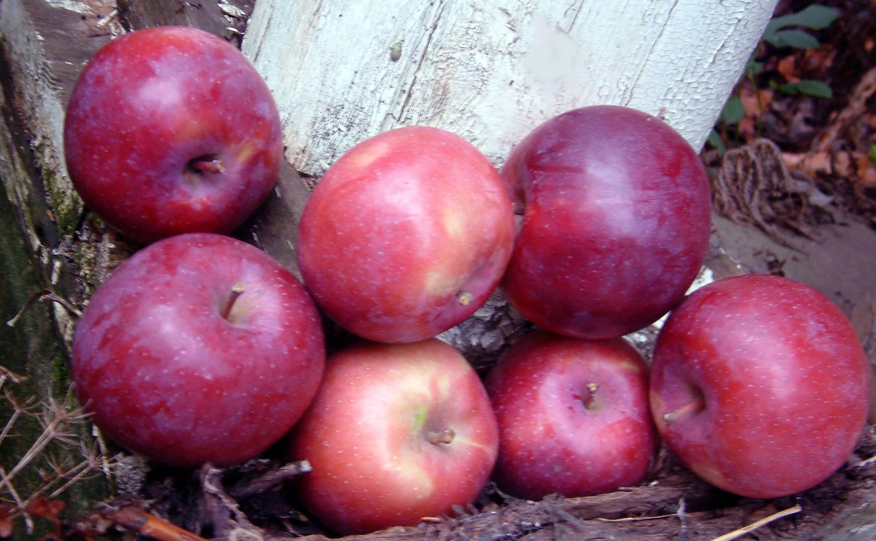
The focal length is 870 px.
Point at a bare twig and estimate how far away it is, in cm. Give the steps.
Pixel: (269, 480)
Opposite edges: (229, 494), (309, 463)
Size in pixels = √((309 − 229)² + (494 − 463)²) = 86 px
Physical size ≈ 2.7 cm
Depth = focal length × physical size / size in pixels = 870 × 2.7 / 86 = 27.3 cm
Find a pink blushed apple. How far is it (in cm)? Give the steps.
Pixel: (198, 351)
Opposite edges: (72, 372), (320, 330)
Size in pixels = √((320 − 72)² + (372 − 330)²) = 252 px
Physical size ≈ 7.6 cm
Depth = focal length × physical size / size in pixels = 870 × 7.6 / 252 = 26.2 cm
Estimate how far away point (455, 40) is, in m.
0.321
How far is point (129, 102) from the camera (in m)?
0.280
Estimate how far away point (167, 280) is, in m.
0.261
